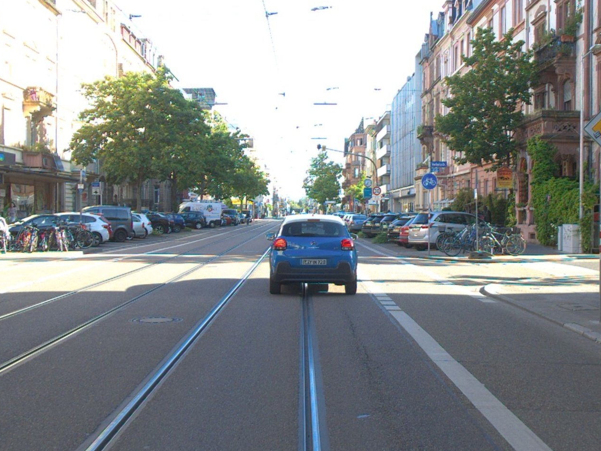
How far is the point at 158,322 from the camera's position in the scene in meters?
11.1

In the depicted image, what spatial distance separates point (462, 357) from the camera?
8296mm

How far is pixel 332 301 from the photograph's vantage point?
13.7 metres

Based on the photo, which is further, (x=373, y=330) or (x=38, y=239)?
(x=38, y=239)

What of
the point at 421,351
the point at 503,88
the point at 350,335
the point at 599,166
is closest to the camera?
the point at 421,351

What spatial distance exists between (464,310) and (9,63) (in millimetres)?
40115

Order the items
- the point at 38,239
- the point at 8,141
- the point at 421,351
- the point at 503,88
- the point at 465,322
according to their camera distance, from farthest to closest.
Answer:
the point at 8,141 → the point at 503,88 → the point at 38,239 → the point at 465,322 → the point at 421,351

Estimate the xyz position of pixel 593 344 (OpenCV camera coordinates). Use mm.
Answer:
(3600, 1394, 9396)

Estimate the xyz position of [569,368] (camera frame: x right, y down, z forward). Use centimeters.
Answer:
(270, 137, 769)

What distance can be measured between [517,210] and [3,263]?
24.6m

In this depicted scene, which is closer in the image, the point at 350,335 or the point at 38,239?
the point at 350,335

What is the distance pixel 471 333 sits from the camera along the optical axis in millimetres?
10064

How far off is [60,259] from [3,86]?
22673 millimetres

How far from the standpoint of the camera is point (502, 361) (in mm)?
8143

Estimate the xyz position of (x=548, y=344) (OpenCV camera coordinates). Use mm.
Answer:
(2989, 1371, 9199)

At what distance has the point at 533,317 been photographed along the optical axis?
11.7 meters

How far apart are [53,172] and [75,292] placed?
37.2m

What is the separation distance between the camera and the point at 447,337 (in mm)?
9592

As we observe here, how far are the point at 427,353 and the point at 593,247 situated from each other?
21.9 meters

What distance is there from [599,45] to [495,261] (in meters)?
8.54

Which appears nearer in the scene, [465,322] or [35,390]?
[35,390]

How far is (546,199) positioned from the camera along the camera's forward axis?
32.7 metres

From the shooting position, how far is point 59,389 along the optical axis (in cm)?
675
